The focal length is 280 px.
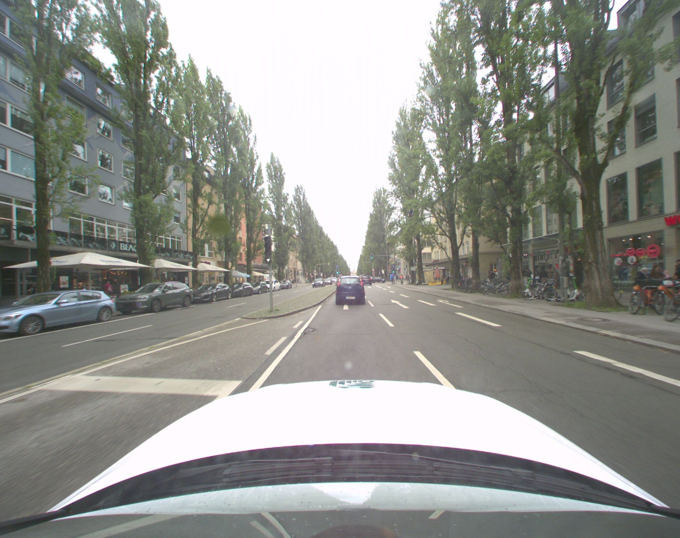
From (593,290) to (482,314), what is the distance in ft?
16.8

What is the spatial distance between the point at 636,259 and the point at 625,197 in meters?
4.48

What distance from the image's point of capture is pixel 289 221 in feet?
197

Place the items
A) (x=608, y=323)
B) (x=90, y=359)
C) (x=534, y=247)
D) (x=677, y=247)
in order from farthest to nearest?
(x=534, y=247) > (x=677, y=247) > (x=608, y=323) > (x=90, y=359)

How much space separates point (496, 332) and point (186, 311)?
14994 millimetres

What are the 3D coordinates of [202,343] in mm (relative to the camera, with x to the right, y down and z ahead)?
(-3231, 1734, 6547)

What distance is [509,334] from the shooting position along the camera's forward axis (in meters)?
6.82

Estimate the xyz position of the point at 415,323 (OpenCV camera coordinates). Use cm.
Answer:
(247, 175, 883)

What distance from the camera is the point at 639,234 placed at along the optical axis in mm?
15854

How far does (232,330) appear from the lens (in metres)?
8.07

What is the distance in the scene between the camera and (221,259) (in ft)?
144

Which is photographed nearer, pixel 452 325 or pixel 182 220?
pixel 452 325

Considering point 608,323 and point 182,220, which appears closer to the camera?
point 608,323

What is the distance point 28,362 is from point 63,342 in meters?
2.53

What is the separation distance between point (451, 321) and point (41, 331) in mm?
14012

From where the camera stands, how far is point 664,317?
7.82 m

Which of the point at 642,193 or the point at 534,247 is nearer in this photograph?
the point at 642,193

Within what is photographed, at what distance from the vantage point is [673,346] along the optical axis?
544 centimetres

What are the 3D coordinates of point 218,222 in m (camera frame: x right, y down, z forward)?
(-13.15, -4.89, 30.51)

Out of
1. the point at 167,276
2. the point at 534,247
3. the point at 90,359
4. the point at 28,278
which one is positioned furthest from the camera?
the point at 167,276

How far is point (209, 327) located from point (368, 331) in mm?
4913

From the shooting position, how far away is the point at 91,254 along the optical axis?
1860cm

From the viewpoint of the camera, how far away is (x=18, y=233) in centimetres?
1850
